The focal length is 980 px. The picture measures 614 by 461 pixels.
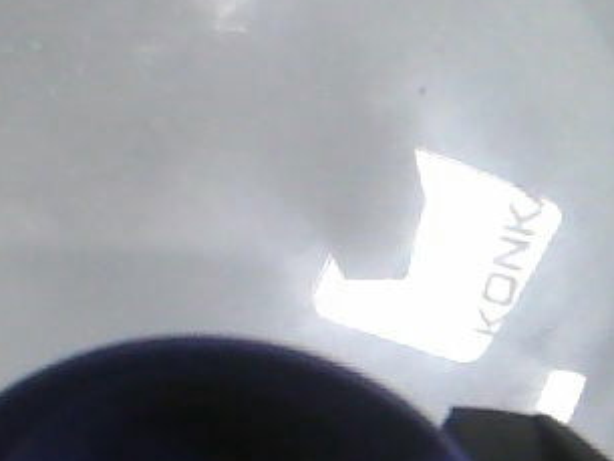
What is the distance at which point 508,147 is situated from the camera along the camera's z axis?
0.511 ft

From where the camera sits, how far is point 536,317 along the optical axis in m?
0.168

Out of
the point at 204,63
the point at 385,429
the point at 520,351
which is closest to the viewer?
the point at 385,429

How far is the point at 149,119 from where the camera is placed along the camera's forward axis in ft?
0.483

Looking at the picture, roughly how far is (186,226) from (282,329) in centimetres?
2.4

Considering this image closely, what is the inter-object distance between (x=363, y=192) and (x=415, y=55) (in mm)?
22

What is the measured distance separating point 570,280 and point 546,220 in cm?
1.2

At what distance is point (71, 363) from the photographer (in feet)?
0.281

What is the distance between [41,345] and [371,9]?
75 mm

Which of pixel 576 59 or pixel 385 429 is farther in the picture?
pixel 576 59

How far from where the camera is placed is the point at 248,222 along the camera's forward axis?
0.510 feet

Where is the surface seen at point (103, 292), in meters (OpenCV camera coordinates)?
(-0.033, 0.010, 0.157)

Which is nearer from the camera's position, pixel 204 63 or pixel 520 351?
pixel 204 63

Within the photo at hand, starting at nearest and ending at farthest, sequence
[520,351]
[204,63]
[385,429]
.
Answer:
[385,429]
[204,63]
[520,351]

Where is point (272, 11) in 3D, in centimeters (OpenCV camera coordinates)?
(-0.5, -3.2, 14.3)

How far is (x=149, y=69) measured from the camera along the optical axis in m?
0.144

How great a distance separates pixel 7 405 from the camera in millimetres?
86

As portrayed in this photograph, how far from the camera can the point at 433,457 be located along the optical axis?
0.308 feet

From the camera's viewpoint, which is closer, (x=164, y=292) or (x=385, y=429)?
(x=385, y=429)

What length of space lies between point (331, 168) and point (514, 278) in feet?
0.118

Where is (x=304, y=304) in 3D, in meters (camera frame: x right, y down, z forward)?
(0.000, 0.012, 0.162)

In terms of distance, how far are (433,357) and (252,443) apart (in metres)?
0.075

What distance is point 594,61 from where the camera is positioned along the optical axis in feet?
0.500
